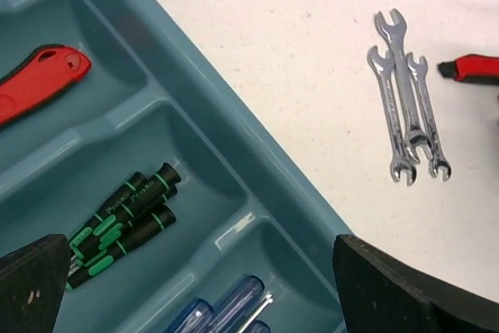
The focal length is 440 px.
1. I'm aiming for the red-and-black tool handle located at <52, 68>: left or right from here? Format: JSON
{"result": "left"}
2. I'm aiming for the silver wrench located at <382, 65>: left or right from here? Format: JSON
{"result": "right"}
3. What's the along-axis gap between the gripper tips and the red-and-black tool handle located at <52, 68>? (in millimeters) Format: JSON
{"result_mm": 212}
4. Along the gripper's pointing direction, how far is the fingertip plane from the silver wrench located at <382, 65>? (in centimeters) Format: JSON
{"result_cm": 33.2}
